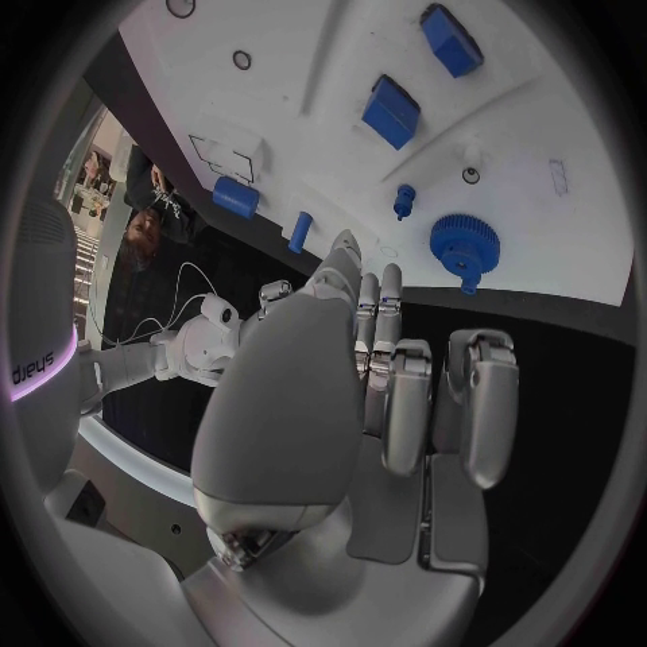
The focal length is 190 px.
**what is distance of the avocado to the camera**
I don't see an avocado.

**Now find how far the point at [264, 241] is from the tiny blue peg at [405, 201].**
0.442 m or so.

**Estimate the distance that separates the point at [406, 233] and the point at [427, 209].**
Straight line: 0.045 m.

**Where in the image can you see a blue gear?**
[464, 245]

